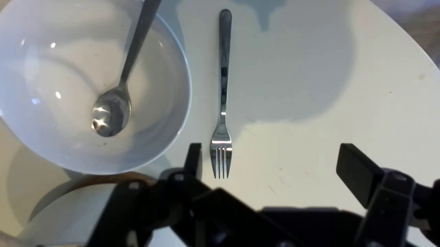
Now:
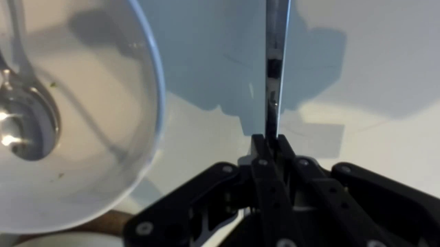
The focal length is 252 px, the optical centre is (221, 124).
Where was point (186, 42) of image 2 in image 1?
[189, 65]
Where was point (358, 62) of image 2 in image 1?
[287, 80]
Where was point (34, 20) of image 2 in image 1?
[103, 49]
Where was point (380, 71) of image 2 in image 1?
[299, 85]
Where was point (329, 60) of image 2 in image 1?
[270, 78]
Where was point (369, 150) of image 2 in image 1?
[296, 132]
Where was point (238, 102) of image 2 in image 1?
[218, 101]
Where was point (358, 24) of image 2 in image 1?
[285, 59]
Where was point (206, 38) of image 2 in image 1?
[200, 63]
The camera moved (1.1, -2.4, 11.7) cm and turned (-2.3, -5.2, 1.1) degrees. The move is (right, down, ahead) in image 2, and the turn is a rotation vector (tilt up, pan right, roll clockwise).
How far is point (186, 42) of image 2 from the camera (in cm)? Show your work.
In image 1: (189, 65)
Lens distortion: small
Without the rotation = (189, 65) rotated by (2.3, 5.2, -1.1) degrees = (211, 55)
Shift in x = 211 - 186 = 25 px
Pixels from centre = 211 - 221 = -10 px
Depth = (focal length × move right - pixels from centre × move ahead) / shift = (252 × 1.1 - (-10) × 11.7) / 25 = (277.2 - (-117)) / 25 = 394.2 / 25 = 15.8 cm
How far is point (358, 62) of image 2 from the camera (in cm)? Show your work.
In image 1: (287, 80)
Lens distortion: small
Without the rotation = (287, 80) rotated by (2.3, 5.2, -1.1) degrees = (312, 67)
Shift in x = 312 - 358 = -46 px
Pixels from centre = 312 - 221 = 91 px
Depth = (focal length × move right - pixels from centre × move ahead) / shift = (252 × 1.1 - 91 × 11.7) / (-46) = (277.2 - 1064.7) / (-46) = -787.5 / (-46) = 17.1 cm
